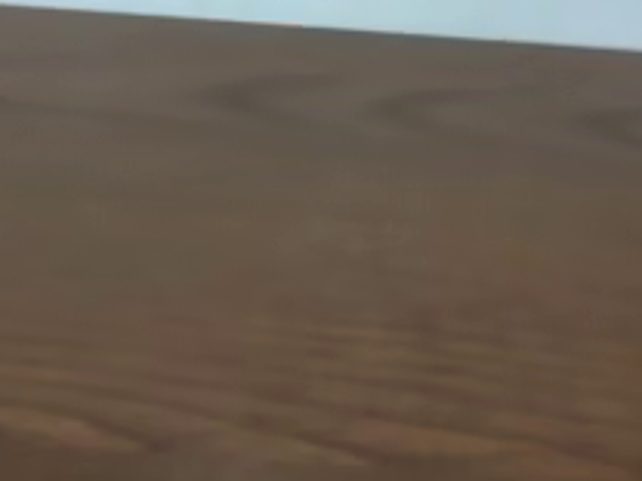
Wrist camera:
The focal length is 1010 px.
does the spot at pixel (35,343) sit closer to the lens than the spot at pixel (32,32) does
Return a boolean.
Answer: true
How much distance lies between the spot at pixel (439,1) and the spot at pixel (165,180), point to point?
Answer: 235 millimeters
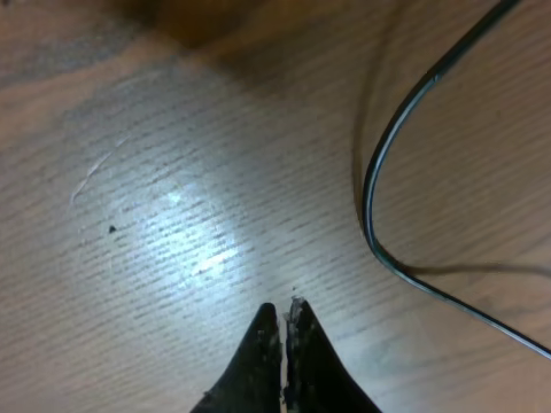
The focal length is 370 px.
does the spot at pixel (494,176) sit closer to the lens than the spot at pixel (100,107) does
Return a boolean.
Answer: false
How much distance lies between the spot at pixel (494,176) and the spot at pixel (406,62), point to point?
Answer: 78 millimeters
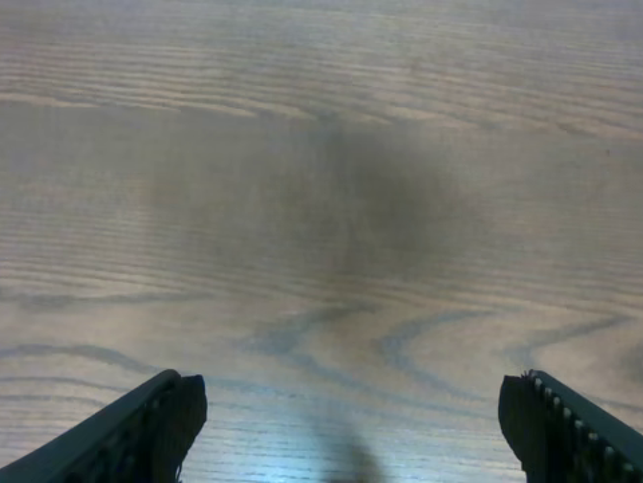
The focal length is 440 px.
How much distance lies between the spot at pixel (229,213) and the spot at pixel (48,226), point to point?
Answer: 164 millimeters
